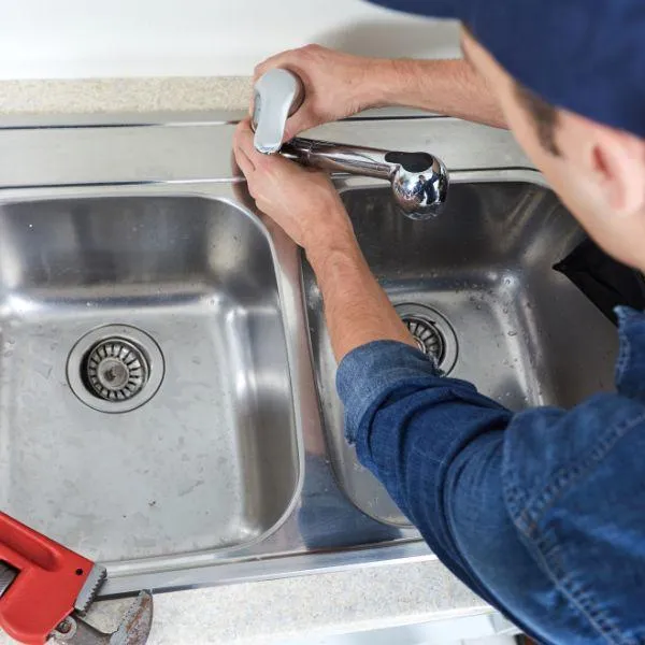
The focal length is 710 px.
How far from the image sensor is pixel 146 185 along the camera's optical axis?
79cm

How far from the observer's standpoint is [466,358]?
36.8 inches

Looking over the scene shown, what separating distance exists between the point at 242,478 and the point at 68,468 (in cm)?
20

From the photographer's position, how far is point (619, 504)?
0.39 metres

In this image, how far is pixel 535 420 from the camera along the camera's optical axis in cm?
44

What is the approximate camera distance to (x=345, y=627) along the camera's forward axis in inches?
24.1

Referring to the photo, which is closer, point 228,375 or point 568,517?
point 568,517

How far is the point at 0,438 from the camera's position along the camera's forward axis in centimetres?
81

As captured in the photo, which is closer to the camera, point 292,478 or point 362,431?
point 362,431

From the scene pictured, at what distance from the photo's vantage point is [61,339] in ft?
2.87

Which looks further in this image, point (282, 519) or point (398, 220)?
point (398, 220)

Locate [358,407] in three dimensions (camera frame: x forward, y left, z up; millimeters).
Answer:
(583, -29, -70)

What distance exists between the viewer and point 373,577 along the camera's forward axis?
634 mm

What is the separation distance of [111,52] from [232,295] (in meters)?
0.31

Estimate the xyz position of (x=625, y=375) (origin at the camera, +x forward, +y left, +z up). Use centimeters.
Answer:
(48, -20, -4)

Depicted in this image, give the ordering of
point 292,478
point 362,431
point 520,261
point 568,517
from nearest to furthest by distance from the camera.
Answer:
point 568,517 → point 362,431 → point 292,478 → point 520,261

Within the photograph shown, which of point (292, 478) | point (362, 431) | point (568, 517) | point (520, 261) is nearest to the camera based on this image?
point (568, 517)

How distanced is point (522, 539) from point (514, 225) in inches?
22.4

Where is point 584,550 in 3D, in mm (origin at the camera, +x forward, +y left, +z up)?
(396, -145, -127)

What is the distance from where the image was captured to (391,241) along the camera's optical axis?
907mm

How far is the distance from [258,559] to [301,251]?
0.33m

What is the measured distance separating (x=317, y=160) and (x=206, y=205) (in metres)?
0.14

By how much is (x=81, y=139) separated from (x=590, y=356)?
66 cm
